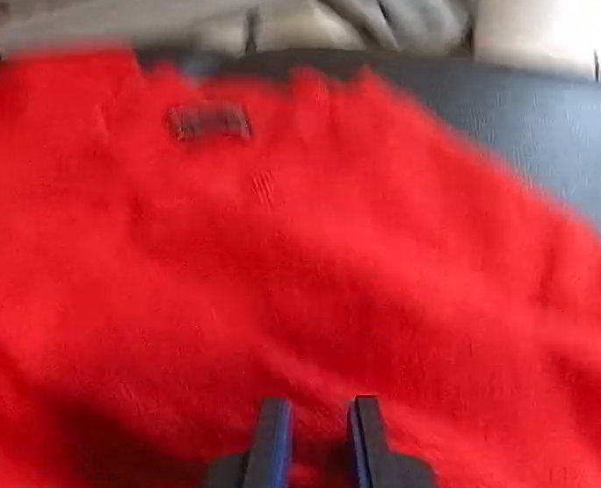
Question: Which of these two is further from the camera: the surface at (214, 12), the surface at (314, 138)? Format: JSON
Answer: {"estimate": "surface at (214, 12)"}

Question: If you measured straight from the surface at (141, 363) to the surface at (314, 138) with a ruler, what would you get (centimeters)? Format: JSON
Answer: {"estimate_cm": 13.0}

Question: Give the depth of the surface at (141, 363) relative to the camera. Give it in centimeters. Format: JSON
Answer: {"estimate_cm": 14.3}

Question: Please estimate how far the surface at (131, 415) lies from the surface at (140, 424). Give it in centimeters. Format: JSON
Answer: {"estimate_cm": 0.3}

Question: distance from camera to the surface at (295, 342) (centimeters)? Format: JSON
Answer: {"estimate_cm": 14.7}

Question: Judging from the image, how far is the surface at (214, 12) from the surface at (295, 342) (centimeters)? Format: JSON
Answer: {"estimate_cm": 50.7}

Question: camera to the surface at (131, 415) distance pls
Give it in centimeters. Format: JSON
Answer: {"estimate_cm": 13.6}

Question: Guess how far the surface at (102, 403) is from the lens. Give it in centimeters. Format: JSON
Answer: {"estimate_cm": 13.8}

